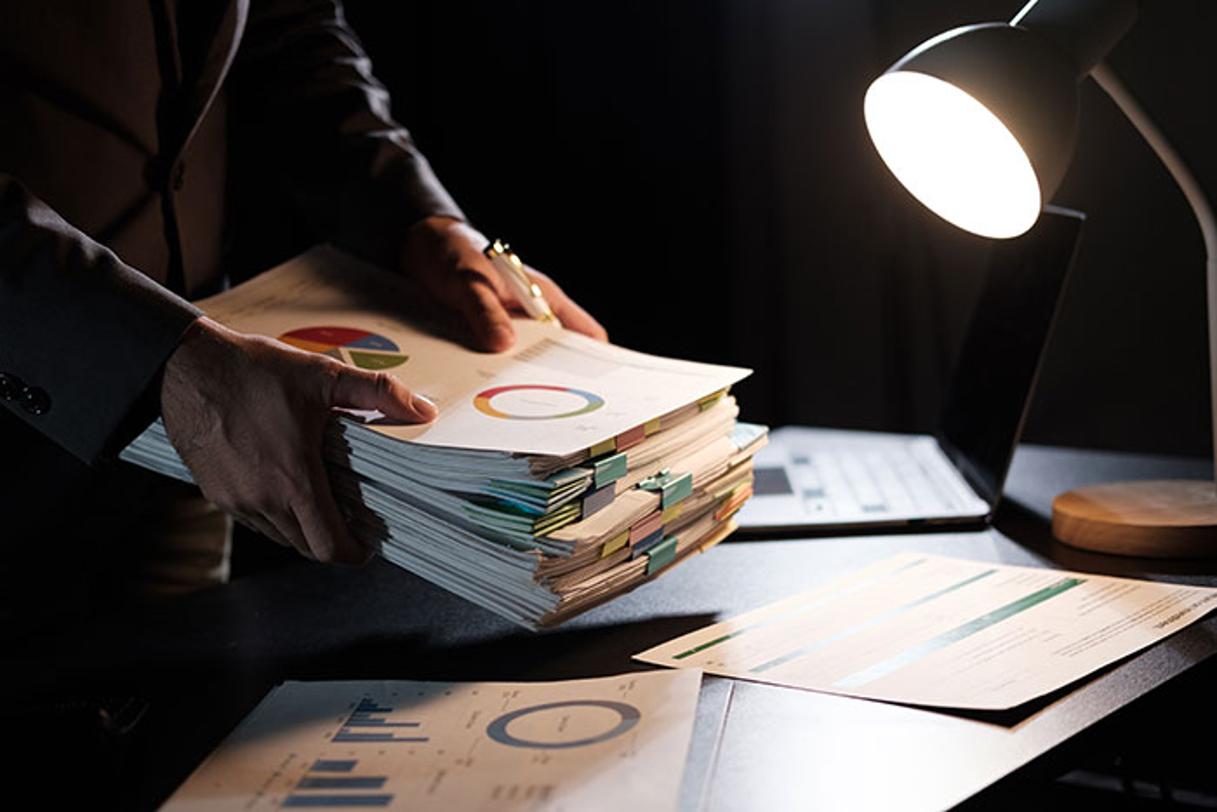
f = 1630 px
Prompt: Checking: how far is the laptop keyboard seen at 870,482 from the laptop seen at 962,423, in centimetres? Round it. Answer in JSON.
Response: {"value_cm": 9}

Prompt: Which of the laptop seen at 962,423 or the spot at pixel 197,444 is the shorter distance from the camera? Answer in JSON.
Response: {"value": "spot at pixel 197,444"}

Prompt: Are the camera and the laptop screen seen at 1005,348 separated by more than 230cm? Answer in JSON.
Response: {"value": false}

